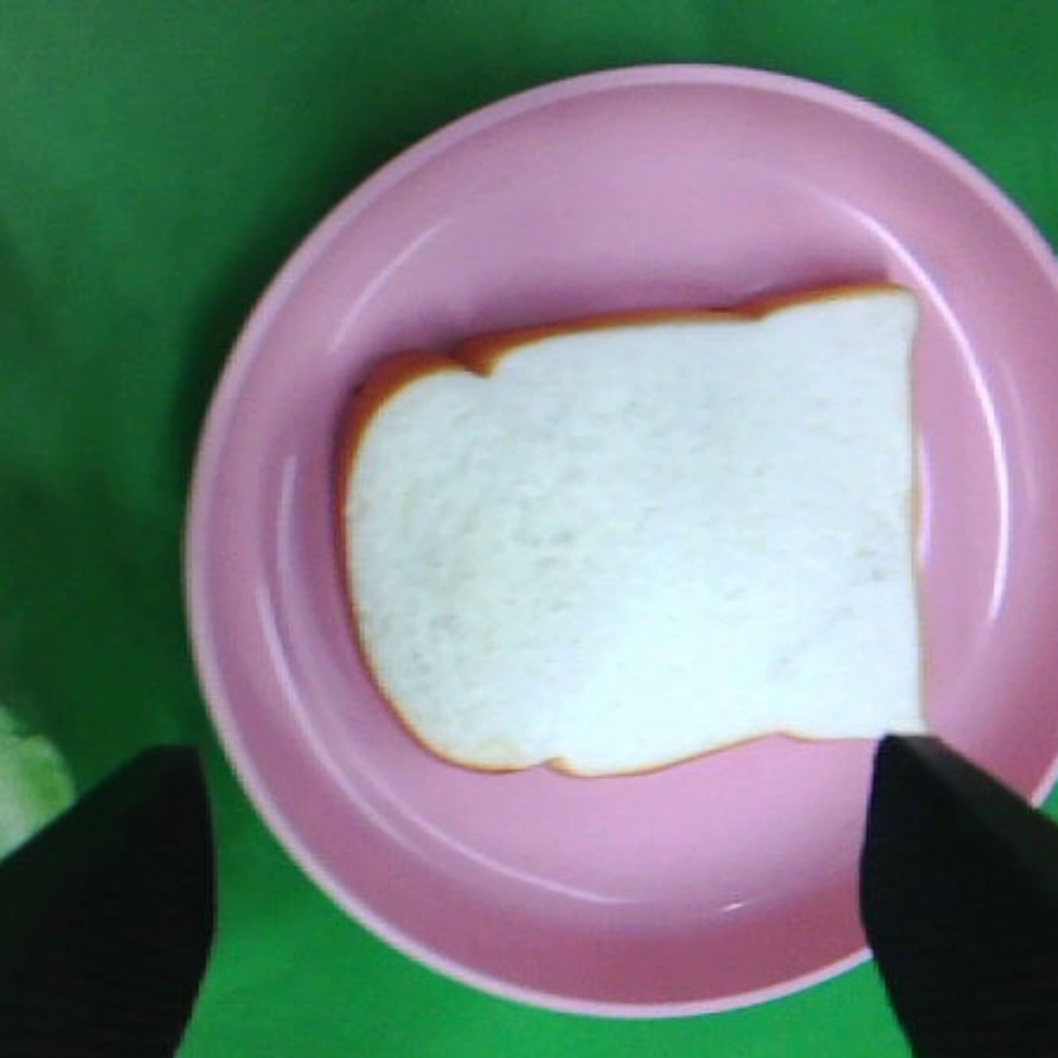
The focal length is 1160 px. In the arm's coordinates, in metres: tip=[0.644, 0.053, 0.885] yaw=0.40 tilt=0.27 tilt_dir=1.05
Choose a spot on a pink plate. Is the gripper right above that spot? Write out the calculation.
Pink plate: at (689, 888)
Spot straight below the gripper: (391, 548)
Offset right in the picture ≈ 0.073 m
Offset up in the picture ≈ -0.091 m
Picture right, in the arm's axes = (cos(yaw), sin(yaw)) = (cos(0.40), sin(0.40)) = (0.921, 0.389)
Picture up, in the arm's axes = (-sin(yaw), cos(yaw)) = (-0.389, 0.921)
Move = offset right × picture right + offset up × picture up = 0.073 × (0.921, 0.389) + (-0.091) × (-0.389, 0.921) = (0.103, -0.055) m
Goal = tip + move = (0.644, 0.053) + (0.103, -0.055) = (0.747, -0.002) m
Distance to move = √(0.103² + (-0.055)²) = 0.117 m
Lined up (within 0.02 m)? 0.117 ≥ 0.02, so no
